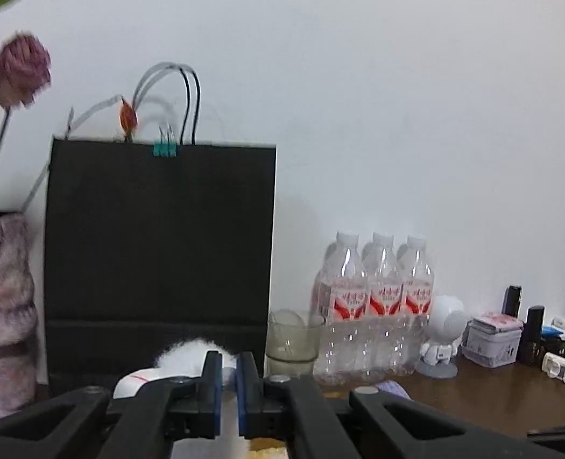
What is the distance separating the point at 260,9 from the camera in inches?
20.79

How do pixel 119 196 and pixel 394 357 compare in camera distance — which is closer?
pixel 119 196

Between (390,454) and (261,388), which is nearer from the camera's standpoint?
(390,454)

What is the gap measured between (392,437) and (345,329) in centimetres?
50.6

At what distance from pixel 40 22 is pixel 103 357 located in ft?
1.503

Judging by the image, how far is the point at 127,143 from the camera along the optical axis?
40.7 cm

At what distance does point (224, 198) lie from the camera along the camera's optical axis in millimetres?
430

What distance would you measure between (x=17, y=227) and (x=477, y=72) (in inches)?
30.88

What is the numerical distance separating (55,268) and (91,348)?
98 millimetres

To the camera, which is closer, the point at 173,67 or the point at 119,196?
the point at 119,196

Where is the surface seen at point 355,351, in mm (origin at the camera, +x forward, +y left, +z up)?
(577, -113, -179)

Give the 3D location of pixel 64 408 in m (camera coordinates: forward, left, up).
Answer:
(0.076, 0.049, -0.041)

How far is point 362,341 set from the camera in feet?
1.900

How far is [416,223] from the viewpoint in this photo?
2.114 feet

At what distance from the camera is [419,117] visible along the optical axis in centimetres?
62.7

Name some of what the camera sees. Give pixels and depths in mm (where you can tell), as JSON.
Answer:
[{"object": "plush toy", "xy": [190, 356]}, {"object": "black paper bag", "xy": [160, 256], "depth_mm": 414}, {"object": "desk", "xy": [475, 394], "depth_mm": 544}, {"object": "glass", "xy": [292, 340]}]

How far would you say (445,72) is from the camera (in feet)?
2.097

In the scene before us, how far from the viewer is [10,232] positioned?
36.5cm
